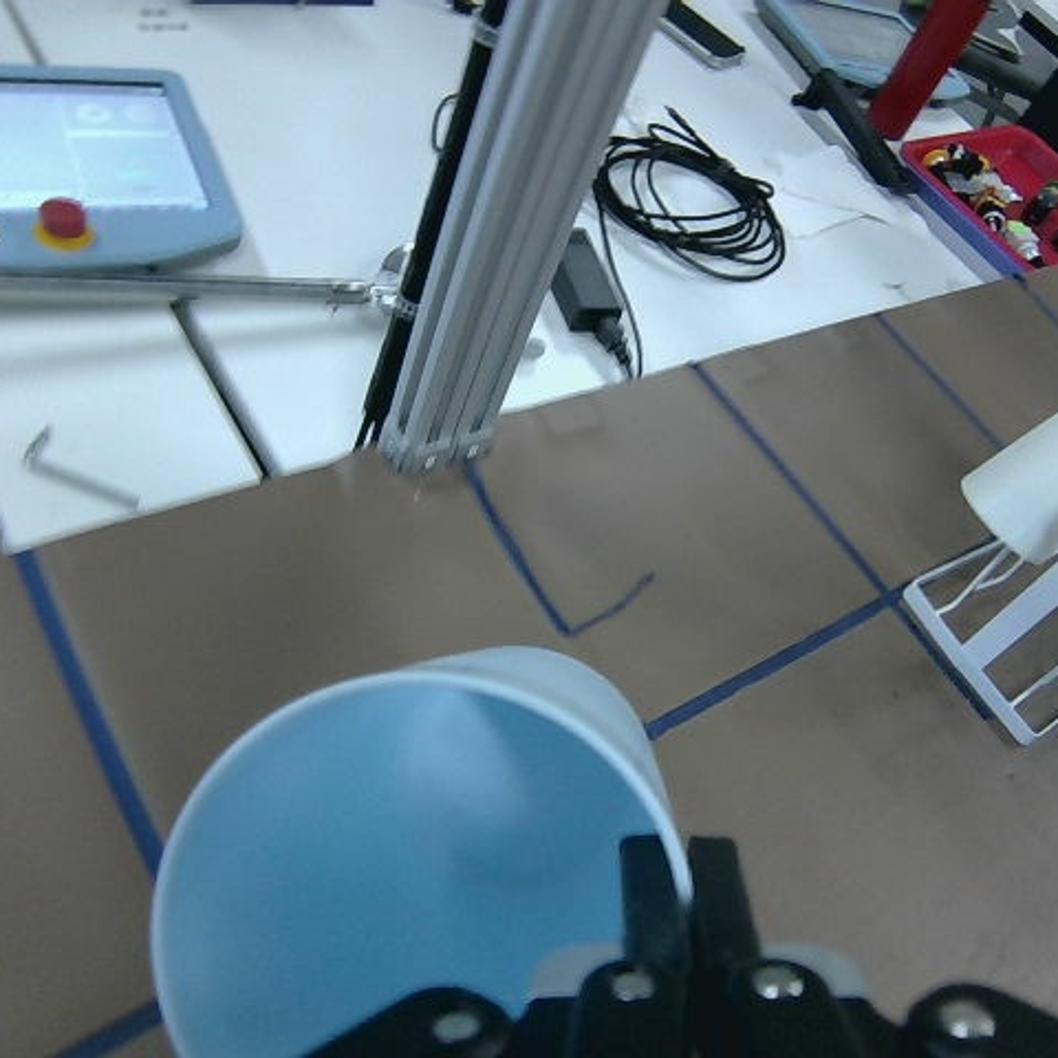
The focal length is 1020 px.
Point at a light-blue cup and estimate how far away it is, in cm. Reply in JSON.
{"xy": [411, 832], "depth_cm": 20.0}
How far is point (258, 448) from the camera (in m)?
0.755
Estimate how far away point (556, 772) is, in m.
0.207
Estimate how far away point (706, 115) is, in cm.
137.7
